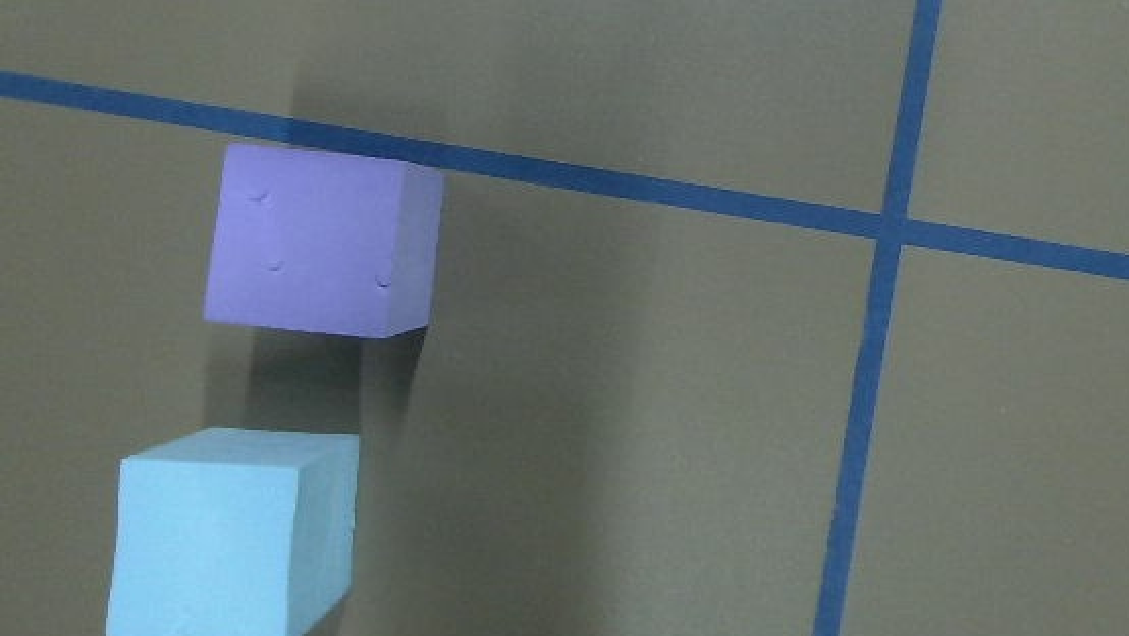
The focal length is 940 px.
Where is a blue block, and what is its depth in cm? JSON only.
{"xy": [233, 559], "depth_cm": 30.4}
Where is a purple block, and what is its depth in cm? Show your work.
Position in the image: (323, 235)
Edge pixels: (215, 230), (434, 254)
Apparent size = √((434 - 215)² + (254 - 230)²) = 220 px
True size ≈ 7.8 cm
Distance = focal length × true size / apparent size = 940 × 7.8 / 220 = 33.3 cm
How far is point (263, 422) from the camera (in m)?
0.370
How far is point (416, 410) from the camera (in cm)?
37.1
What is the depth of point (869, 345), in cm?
37.1
